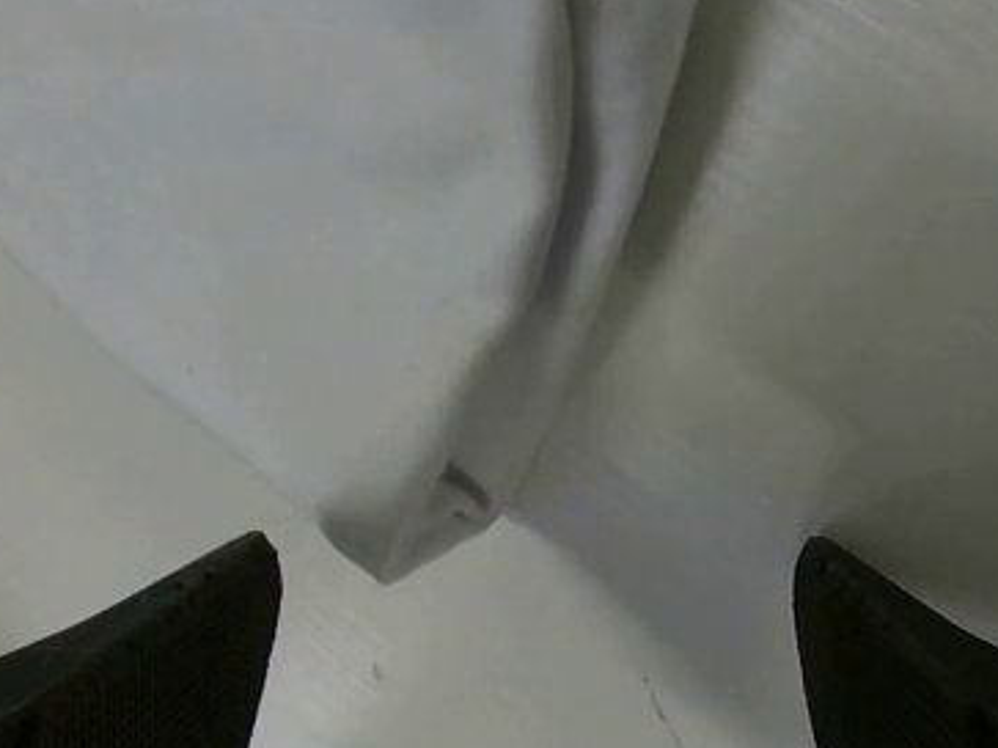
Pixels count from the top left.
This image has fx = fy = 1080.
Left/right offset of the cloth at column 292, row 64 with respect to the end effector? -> 3.4 cm to the left
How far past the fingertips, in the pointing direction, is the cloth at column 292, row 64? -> 5.3 cm
